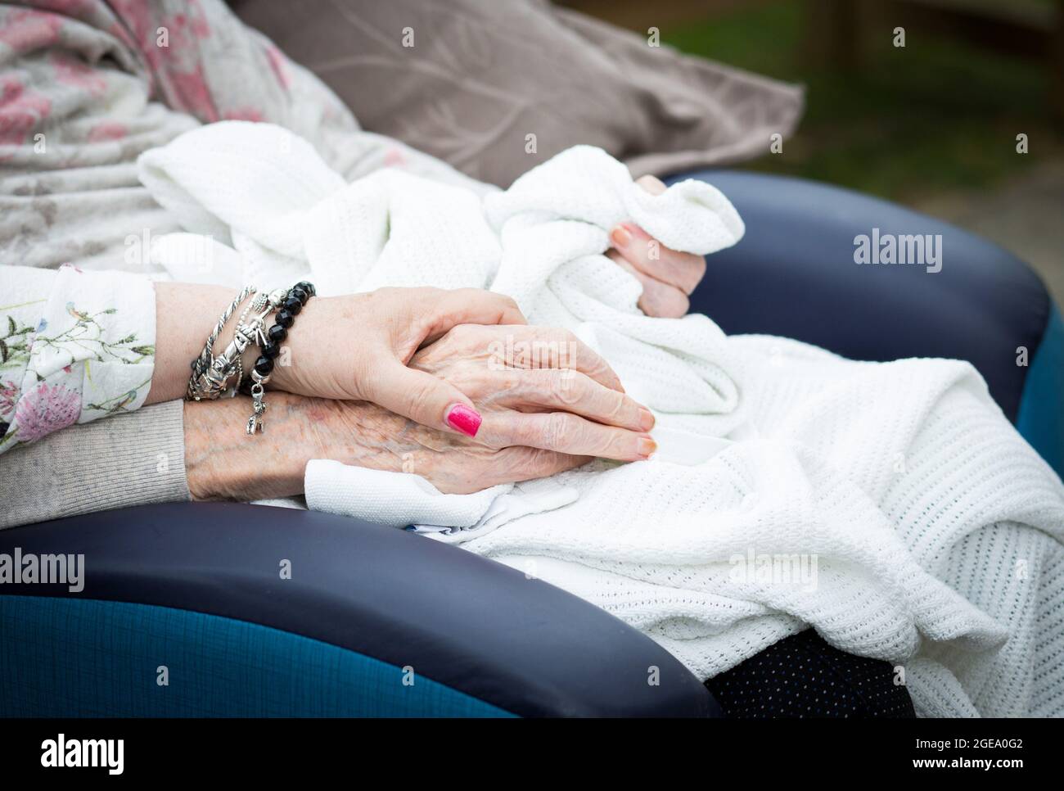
Width-wise, the blue leather armrest seen at column 868, row 298 comes in at 0.10 meters.
Comparing how far the black beaded bracelet seen at column 275, row 347 and the blue leather armrest seen at column 868, row 298 are from the camera, the farther is the blue leather armrest.
From one end to the other, the black beaded bracelet seen at column 275, row 347 is roughly 0.08 meters.
Tip to tip, the silver chain bracelet seen at column 233, row 354 measures about 0.07 meters.
